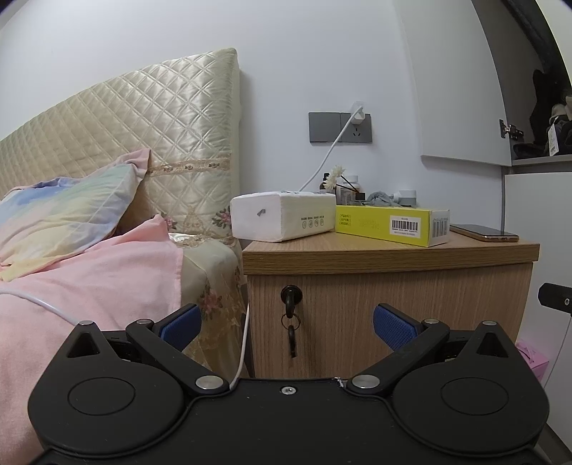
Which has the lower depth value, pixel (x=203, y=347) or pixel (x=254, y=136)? pixel (x=203, y=347)
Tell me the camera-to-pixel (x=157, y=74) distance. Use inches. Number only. 21.8
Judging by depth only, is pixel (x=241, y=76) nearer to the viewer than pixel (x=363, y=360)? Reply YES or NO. NO
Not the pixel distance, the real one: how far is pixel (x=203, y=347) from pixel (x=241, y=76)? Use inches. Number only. 27.6
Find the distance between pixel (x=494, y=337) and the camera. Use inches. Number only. 2.9
